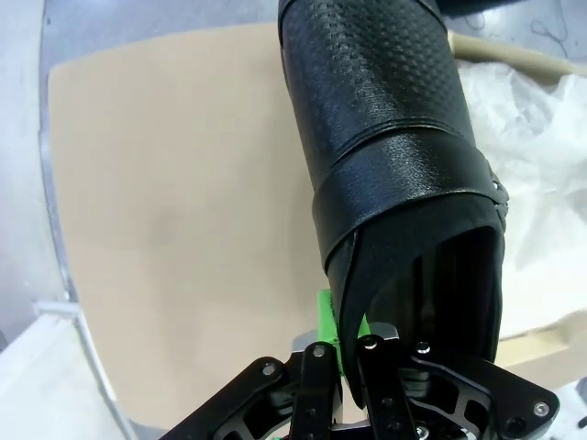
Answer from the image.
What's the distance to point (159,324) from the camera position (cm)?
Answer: 41.3cm
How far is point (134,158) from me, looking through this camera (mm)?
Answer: 345mm
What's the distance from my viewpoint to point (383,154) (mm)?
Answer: 105mm
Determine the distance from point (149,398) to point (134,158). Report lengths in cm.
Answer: 37.8cm
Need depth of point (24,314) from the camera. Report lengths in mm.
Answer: 1481mm
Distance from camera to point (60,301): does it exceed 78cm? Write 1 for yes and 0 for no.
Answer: 1
